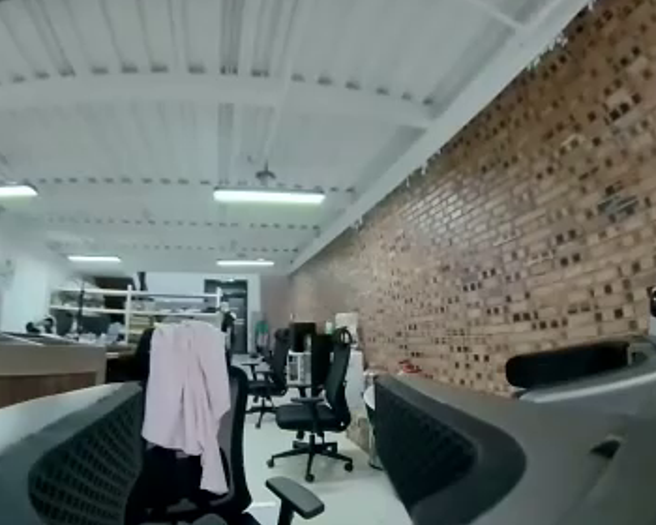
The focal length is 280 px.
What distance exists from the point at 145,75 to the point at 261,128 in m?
1.141

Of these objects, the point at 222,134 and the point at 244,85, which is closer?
the point at 244,85

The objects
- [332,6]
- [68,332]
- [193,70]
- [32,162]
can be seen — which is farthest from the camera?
[68,332]

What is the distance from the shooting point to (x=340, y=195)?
12.721 feet

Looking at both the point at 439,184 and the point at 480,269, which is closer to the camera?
the point at 480,269

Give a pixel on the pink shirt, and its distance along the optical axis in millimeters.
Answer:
(188,387), 837 millimeters

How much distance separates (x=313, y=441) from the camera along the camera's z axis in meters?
2.189

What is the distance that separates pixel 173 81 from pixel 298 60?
923 millimetres

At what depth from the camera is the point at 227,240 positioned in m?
4.678

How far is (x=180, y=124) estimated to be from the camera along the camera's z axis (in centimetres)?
211.5

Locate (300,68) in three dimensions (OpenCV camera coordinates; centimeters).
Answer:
(-14.3, -141.4, 178.7)

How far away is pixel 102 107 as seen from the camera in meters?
1.657

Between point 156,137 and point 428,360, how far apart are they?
3212mm

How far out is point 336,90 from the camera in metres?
2.010

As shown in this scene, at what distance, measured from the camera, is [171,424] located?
761 millimetres

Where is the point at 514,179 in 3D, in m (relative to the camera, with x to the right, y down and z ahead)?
(1.196, -0.495, 1.655)

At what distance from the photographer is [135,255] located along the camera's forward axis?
14.413ft

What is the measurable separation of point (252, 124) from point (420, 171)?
62.66 inches
